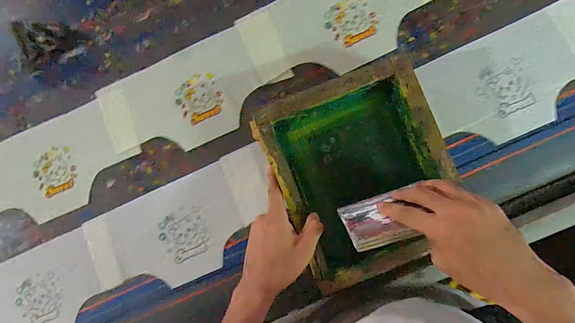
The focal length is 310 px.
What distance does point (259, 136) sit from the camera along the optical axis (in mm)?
422

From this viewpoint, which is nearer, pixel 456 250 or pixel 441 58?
pixel 456 250

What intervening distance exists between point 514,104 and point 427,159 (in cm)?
16.3

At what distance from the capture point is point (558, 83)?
438 millimetres

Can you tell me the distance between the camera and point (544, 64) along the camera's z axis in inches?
17.49

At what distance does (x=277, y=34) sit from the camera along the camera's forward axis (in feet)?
1.641

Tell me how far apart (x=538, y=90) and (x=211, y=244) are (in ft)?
1.757

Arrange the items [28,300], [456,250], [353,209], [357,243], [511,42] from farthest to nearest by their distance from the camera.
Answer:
1. [28,300]
2. [511,42]
3. [353,209]
4. [357,243]
5. [456,250]

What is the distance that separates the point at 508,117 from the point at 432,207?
22.4cm

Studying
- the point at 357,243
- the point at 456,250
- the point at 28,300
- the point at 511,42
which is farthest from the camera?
the point at 28,300

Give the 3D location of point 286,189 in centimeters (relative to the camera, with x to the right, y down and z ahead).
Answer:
(-0.1, 3.8, 41.7)

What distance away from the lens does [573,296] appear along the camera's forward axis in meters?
0.278

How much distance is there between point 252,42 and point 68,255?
1.535ft

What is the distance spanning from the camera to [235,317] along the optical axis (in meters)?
0.369

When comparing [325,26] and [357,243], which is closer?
[357,243]

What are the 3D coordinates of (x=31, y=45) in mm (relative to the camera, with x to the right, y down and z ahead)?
(-445, -202, 534)

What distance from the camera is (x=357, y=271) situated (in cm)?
40.4

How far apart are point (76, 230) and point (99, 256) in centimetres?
6.0

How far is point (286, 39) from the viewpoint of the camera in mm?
497

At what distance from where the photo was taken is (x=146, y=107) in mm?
526

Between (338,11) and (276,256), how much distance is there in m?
0.391

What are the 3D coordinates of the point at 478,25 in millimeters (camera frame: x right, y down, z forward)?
(284, -204, 457)

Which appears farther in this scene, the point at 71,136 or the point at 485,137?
the point at 71,136
